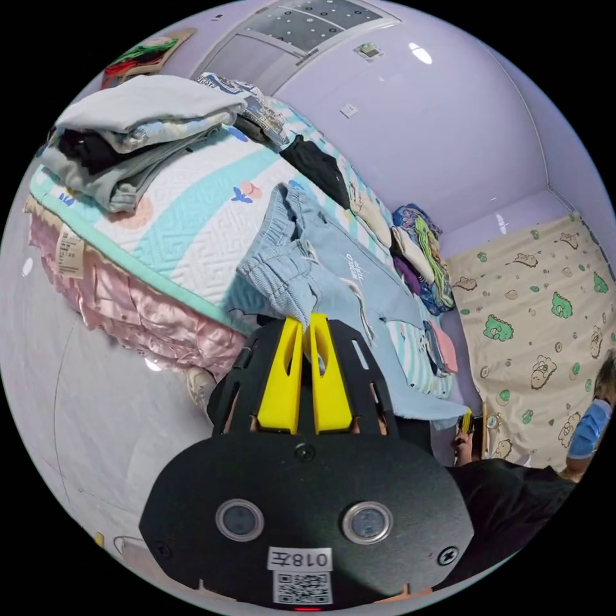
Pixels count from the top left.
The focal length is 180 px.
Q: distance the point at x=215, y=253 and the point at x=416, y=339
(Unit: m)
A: 1.122 m
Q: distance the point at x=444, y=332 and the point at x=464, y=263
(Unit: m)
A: 0.818 m
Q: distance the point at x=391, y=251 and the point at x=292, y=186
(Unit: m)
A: 0.822 m
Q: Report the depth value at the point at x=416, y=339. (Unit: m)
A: 0.995 m
